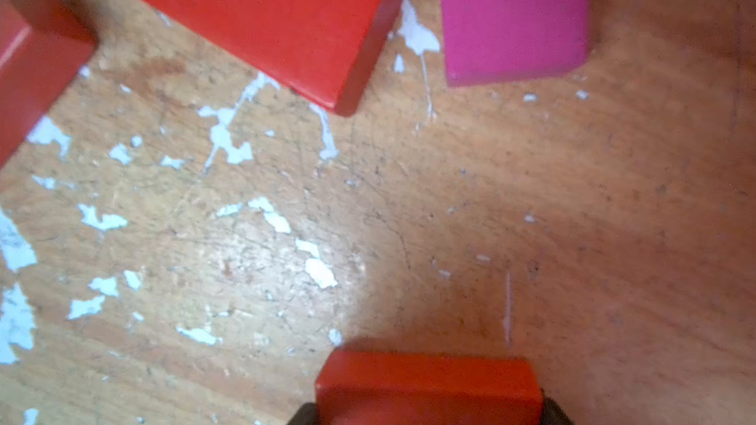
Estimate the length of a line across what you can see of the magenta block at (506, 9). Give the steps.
Real span ≈ 2.9 cm
Edge pixels: (441, 9), (590, 9)
Apparent span = 590 − 441 = 149 px
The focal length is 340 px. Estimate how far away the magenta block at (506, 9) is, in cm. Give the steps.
Depth = focal length × real span / apparent span = 340 × 2.9 / 149 = 6.6 cm
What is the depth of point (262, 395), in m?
0.108
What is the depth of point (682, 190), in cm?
8.6
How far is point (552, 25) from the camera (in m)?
0.067
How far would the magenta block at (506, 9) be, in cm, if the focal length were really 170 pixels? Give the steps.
Depth = focal length × real span / apparent span = 170 × 2.9 / 149 = 3.3 cm
